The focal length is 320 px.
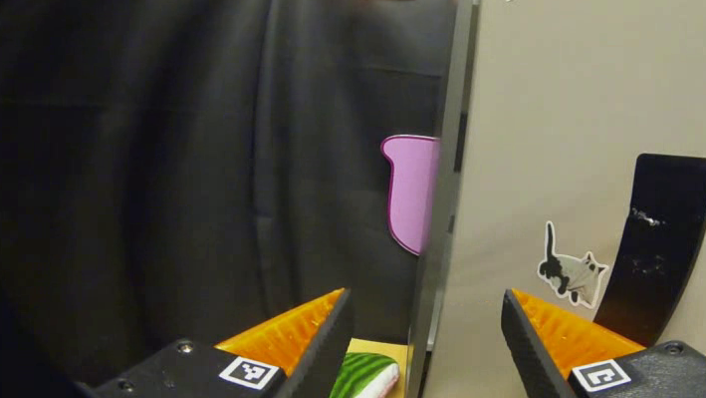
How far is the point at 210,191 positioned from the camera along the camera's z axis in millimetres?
539

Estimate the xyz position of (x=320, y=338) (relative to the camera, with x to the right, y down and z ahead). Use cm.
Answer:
(-1.5, 5.9, 11.0)

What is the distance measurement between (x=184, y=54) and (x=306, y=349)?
19.92 inches

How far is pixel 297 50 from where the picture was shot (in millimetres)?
591

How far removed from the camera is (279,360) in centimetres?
9.4

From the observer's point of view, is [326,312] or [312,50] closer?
[326,312]

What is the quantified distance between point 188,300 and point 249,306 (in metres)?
0.158

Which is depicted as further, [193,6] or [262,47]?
[262,47]

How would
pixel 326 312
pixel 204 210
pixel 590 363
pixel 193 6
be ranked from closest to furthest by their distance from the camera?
pixel 590 363 → pixel 326 312 → pixel 193 6 → pixel 204 210

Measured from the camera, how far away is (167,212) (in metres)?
0.468

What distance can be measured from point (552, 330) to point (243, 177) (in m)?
0.598

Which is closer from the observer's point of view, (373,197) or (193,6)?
(193,6)

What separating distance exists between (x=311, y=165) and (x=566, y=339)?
606 millimetres

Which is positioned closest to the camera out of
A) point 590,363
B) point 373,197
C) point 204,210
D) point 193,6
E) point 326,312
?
point 590,363

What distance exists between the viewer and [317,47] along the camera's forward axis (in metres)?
0.584

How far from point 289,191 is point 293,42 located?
35.3 cm

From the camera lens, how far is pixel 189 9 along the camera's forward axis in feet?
1.223

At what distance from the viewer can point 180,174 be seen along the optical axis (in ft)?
1.555

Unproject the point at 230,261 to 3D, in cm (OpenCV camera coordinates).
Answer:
(-24.9, 14.5, 59.6)

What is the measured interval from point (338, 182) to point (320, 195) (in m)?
0.052

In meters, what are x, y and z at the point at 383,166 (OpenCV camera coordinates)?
(0.059, -0.072, 0.613)

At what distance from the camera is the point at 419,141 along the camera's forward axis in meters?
0.578

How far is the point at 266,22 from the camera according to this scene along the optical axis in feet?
1.807
